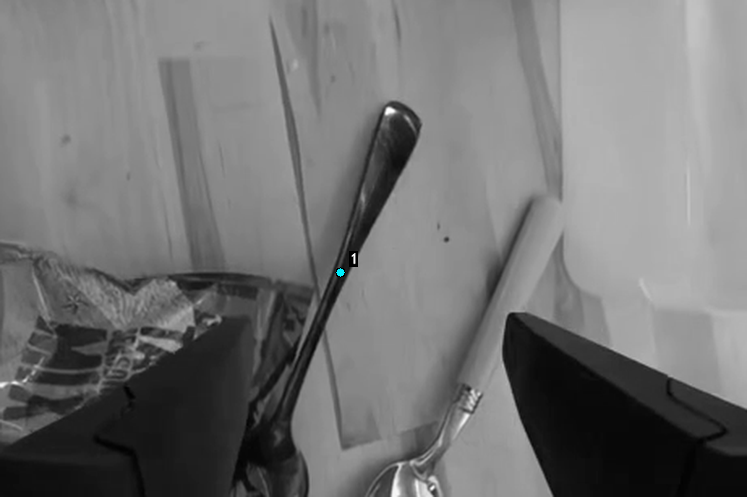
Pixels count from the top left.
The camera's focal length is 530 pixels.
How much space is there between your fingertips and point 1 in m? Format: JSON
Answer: {"result_m": 0.096}
